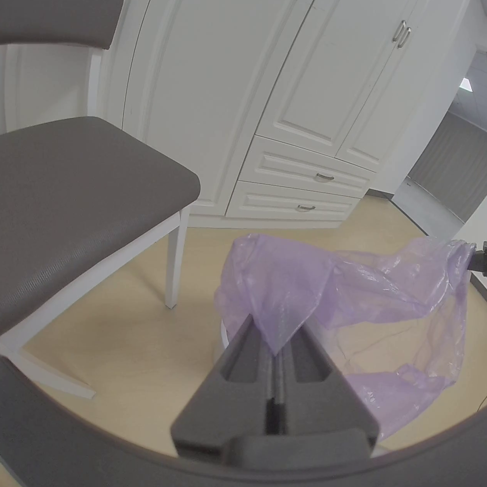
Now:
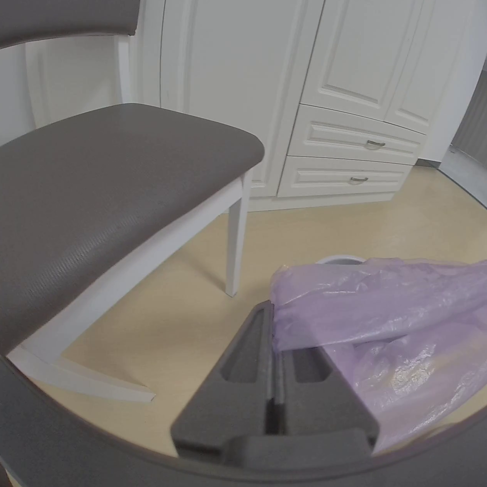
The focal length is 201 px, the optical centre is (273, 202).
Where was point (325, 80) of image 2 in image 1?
[281, 115]
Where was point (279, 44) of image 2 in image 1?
[243, 78]
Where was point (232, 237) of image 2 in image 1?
[171, 257]
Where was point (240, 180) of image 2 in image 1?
[179, 213]
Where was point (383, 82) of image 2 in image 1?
[339, 122]
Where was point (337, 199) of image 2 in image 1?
[284, 223]
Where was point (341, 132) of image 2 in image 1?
[292, 164]
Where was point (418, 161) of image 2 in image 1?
[371, 193]
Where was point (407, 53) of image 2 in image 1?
[367, 98]
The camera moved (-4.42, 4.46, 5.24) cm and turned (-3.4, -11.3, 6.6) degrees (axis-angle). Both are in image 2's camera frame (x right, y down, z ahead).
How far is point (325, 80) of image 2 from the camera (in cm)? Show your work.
Match in image 1: (281, 115)
Lens distortion: too large to triangulate
Depth ~ 55.2 cm
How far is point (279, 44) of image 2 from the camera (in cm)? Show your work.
Match in image 1: (243, 78)
Lens distortion: too large to triangulate
Depth ~ 44.9 cm
